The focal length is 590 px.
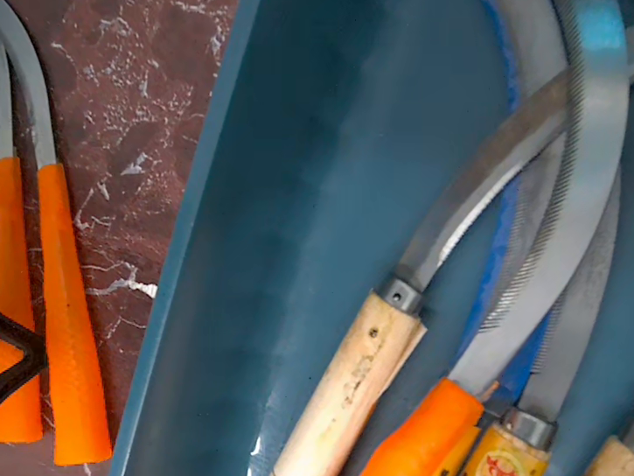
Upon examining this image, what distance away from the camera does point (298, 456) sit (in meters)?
0.221

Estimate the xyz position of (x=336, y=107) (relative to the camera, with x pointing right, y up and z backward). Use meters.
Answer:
(0.005, 0.044, -0.237)

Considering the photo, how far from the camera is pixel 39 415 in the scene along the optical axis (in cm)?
29.5

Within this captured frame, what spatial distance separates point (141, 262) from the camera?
28.5 centimetres

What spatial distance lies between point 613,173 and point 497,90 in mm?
52

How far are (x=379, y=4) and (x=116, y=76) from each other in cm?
13.6

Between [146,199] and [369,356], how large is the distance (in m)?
0.137

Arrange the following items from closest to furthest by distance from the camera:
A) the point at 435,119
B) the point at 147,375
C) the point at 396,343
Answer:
the point at 147,375 → the point at 396,343 → the point at 435,119

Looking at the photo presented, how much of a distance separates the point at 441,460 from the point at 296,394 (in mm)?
70

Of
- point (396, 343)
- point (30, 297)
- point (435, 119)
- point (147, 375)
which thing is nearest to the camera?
point (147, 375)

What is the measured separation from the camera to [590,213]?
196 millimetres

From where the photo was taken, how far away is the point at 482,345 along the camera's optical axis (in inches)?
7.81

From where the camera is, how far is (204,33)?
11.08 inches

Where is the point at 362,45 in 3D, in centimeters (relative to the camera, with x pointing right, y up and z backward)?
(1.5, 6.4, -23.7)

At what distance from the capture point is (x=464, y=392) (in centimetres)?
19.6

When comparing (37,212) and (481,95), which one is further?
(37,212)

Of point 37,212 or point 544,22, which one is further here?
point 37,212

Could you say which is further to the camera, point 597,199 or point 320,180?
point 320,180

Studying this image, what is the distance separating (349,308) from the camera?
0.239 metres

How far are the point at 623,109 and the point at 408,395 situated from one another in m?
0.110

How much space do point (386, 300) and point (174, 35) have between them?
0.159 m

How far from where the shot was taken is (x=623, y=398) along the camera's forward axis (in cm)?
20.5

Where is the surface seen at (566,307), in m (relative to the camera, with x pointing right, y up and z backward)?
(0.080, -0.023, -0.204)
